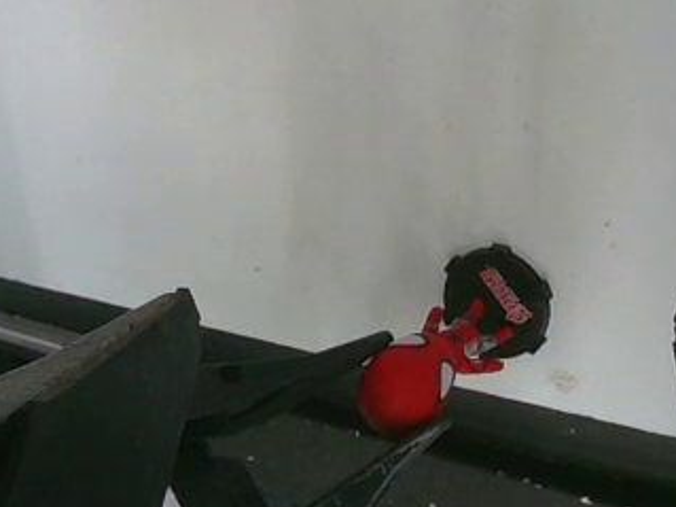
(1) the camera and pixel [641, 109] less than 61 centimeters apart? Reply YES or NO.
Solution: YES.
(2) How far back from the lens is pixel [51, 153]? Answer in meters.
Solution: Approximately 0.568 meters.
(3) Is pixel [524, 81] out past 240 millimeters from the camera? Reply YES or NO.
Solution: YES.
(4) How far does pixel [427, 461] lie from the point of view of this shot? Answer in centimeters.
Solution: Approximately 44.8 centimeters.
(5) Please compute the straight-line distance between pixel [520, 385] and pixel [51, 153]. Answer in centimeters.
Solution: Approximately 34.8 centimeters.
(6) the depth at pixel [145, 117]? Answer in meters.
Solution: Approximately 0.506 meters.
